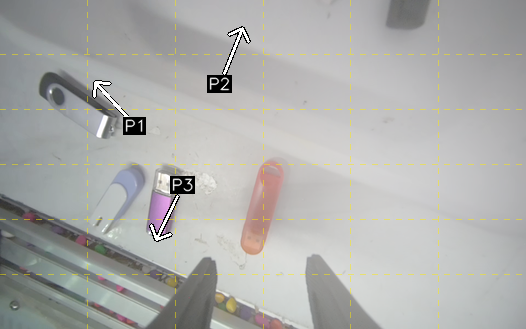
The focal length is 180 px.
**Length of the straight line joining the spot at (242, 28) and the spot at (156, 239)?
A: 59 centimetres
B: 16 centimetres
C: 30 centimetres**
B

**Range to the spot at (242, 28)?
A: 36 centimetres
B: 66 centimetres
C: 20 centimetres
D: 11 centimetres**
D

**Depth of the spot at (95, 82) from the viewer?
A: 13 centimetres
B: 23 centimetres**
A

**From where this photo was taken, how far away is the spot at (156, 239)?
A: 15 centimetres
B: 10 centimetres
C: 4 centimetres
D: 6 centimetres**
A

